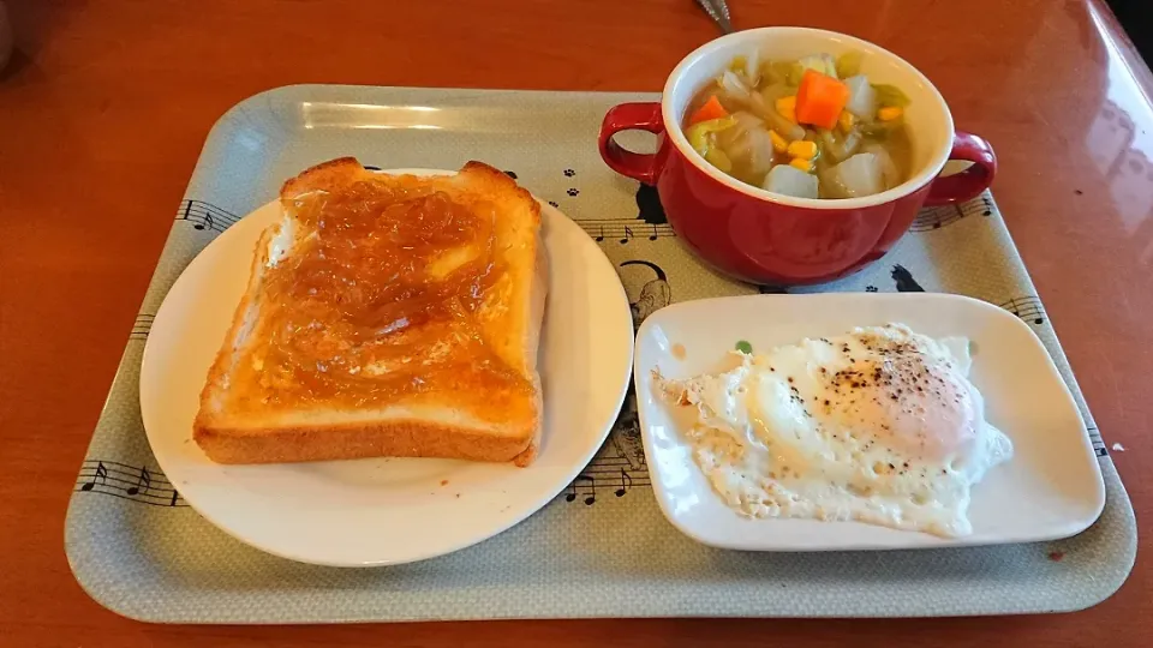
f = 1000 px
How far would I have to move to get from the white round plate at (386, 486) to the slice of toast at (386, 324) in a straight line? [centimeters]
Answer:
6.3 cm.
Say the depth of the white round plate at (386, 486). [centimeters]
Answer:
36.8 cm.
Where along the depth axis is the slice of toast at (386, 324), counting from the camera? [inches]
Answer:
15.2 in.
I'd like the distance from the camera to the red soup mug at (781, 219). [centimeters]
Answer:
38.5 cm.
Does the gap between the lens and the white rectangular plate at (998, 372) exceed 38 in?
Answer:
No.
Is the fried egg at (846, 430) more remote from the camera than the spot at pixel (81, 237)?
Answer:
No.
